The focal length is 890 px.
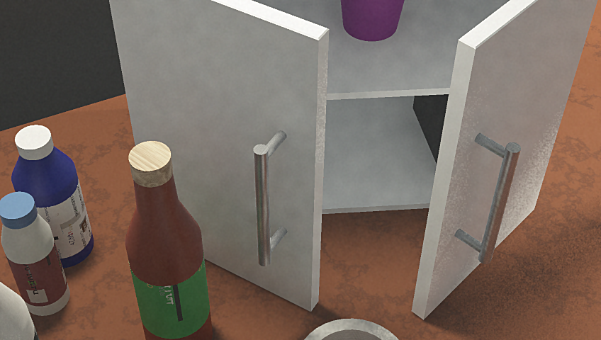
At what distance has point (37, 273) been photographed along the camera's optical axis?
77.0cm

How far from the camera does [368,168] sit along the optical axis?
93.5 cm

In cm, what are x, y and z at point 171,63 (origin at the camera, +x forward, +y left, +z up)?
(68.7, 9.9, 8.2)

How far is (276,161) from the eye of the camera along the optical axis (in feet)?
2.286

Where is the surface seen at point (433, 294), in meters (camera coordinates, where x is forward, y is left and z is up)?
(0.793, -0.119, -0.111)

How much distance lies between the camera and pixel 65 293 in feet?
2.679

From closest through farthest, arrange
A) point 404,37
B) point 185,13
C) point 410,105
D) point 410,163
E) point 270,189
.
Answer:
point 185,13
point 270,189
point 404,37
point 410,163
point 410,105

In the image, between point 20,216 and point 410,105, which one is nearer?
point 20,216

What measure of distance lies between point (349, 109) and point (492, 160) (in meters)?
0.298

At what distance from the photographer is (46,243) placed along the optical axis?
75.7cm

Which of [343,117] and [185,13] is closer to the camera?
[185,13]

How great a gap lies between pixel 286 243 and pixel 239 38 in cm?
20.9

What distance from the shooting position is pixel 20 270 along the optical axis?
766mm

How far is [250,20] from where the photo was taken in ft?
2.002

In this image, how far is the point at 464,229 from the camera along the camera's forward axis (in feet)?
2.506

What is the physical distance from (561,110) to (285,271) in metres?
0.287

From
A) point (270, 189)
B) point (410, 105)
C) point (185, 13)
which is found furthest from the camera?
point (410, 105)

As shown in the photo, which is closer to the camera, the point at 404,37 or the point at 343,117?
the point at 404,37

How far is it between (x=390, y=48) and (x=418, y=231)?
188 mm

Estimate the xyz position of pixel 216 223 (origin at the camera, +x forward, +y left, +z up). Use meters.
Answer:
(0.804, 0.076, -0.048)

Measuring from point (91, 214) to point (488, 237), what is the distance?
15.97 inches

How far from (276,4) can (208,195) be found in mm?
214

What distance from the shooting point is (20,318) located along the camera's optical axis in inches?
25.22
